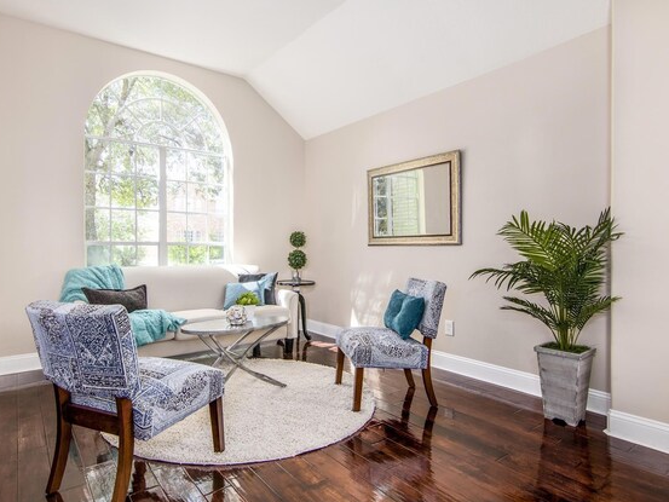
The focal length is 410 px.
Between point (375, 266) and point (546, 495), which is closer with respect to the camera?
point (546, 495)

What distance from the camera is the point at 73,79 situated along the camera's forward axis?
386cm

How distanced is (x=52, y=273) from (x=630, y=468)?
4477 mm

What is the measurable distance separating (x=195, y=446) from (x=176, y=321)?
1.51 meters

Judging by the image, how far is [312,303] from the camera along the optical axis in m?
5.39

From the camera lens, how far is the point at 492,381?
11.1 ft

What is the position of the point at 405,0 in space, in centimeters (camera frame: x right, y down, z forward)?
(56, -198, 326)

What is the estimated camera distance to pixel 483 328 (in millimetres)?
3472

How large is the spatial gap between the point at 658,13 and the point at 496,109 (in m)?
1.16

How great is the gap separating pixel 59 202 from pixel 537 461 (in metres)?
4.26

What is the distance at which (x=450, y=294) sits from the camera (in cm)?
371

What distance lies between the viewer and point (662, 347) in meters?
2.35

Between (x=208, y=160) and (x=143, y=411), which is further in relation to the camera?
(x=208, y=160)

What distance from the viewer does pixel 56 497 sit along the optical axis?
1768 millimetres

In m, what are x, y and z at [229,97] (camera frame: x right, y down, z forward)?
(-1.28, -1.86, 4.93)

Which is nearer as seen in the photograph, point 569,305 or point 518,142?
point 569,305

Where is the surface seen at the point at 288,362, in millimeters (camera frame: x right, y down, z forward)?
(-437, 1047, 3872)

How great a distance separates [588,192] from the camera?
2.87 m

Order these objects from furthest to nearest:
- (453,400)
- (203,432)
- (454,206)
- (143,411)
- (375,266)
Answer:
(375,266), (454,206), (453,400), (203,432), (143,411)

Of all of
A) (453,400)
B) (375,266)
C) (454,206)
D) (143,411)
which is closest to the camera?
(143,411)

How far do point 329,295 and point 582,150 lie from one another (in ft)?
10.2

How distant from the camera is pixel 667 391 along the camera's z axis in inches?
91.7

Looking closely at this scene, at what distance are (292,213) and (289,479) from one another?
3.87 meters
